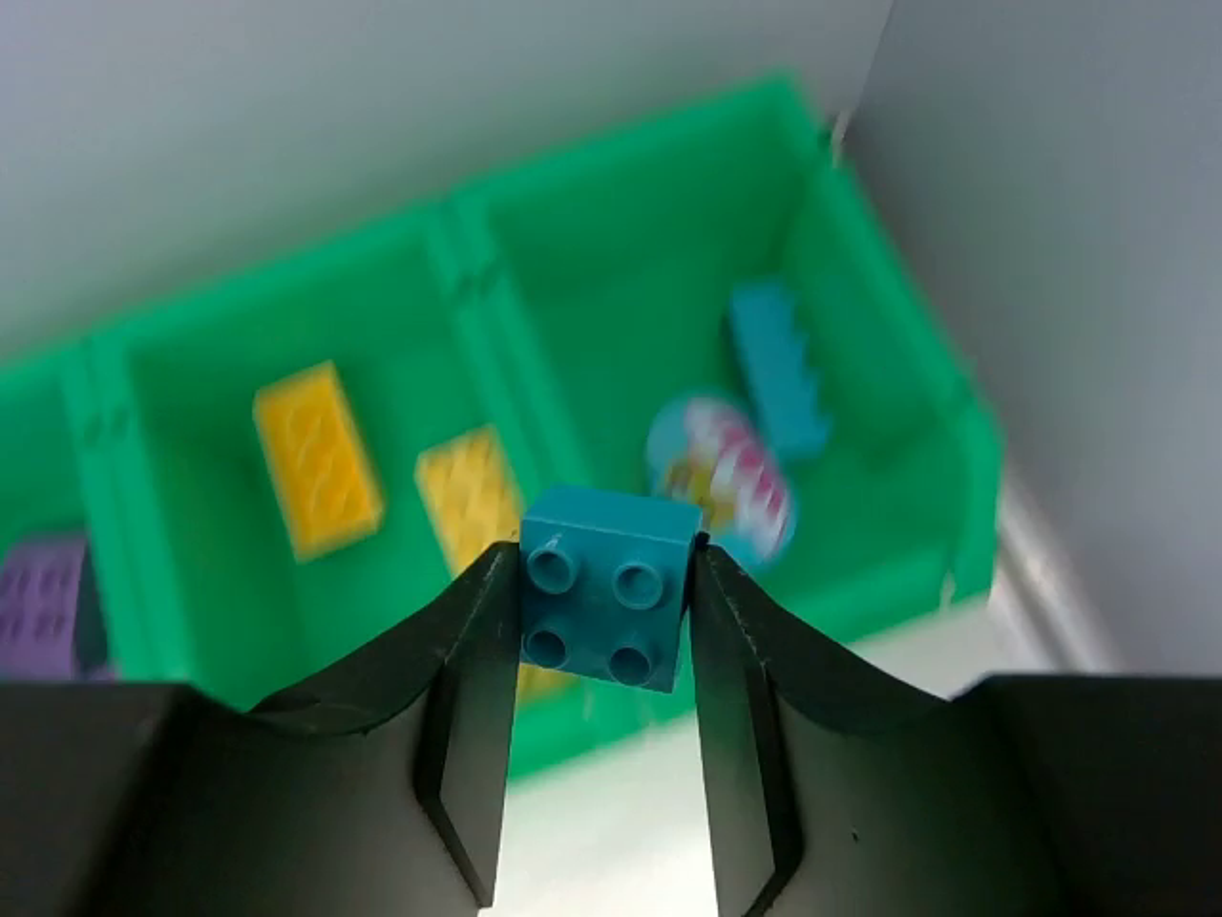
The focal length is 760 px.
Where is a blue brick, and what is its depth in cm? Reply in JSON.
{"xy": [604, 554], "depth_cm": 13.2}
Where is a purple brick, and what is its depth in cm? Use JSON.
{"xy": [52, 635], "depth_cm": 27.0}
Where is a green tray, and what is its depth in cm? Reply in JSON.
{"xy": [545, 300], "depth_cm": 30.3}
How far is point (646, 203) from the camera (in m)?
0.265
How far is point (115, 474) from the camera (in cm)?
21.9
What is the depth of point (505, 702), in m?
0.117
